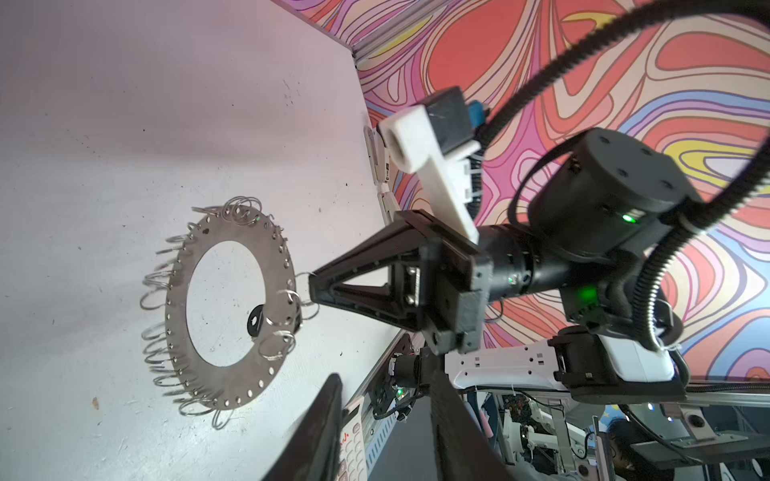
(1) How far apart are the fingertips and the flat grey disc? Tell me briefly.
Solution: About 0.318 m.
(2) Is the fingertip distance to the black tag shorter than 0.5 m? True or false?
Solution: true
